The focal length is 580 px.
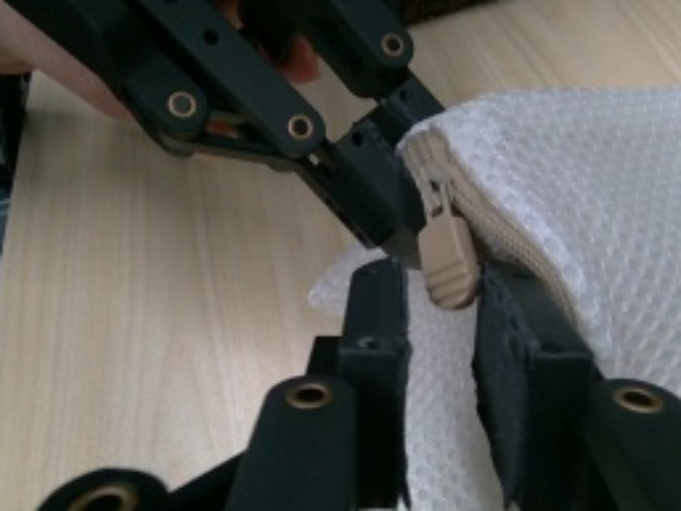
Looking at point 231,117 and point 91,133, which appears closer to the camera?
point 231,117

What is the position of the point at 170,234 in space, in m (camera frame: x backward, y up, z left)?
(-0.220, 0.008, 0.062)

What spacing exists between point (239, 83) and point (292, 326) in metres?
0.090

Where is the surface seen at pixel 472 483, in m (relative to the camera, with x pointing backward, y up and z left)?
(-0.138, -0.056, -0.033)

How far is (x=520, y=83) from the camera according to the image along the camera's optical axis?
21.6 centimetres

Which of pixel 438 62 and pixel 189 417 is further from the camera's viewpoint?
pixel 438 62

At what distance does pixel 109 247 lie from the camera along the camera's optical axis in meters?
0.224

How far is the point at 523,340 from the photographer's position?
2.81 inches

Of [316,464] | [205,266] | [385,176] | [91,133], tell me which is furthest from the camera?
[91,133]

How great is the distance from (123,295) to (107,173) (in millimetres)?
65

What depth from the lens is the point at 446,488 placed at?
0.140 meters

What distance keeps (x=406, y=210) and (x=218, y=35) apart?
51 mm

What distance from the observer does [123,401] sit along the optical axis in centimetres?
18.5

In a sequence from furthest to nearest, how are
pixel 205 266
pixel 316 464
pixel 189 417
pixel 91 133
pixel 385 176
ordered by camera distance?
1. pixel 91 133
2. pixel 205 266
3. pixel 189 417
4. pixel 385 176
5. pixel 316 464

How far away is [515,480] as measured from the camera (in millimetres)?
71

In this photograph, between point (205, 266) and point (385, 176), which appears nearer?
point (385, 176)

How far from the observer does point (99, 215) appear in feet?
0.770

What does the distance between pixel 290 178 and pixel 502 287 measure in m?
0.145

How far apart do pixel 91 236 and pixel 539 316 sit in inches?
7.75

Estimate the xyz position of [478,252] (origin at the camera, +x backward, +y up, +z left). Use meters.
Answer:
(-0.098, 0.000, -0.024)

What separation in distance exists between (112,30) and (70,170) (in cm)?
16.4

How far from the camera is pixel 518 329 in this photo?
0.245ft

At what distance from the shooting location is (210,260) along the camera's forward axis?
208 millimetres
